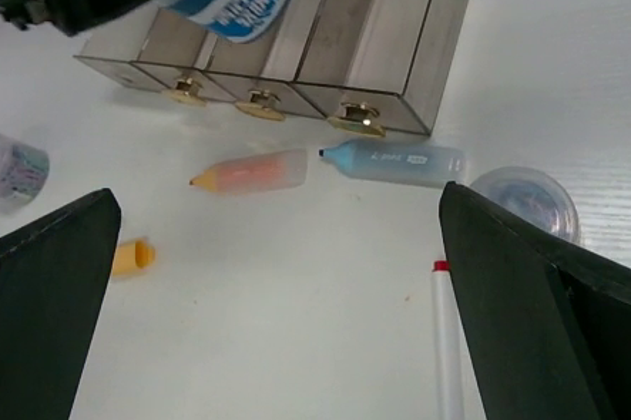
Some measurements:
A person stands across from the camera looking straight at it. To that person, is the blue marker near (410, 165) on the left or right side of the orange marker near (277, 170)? left
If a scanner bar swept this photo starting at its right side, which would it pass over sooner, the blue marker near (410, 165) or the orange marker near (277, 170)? the blue marker
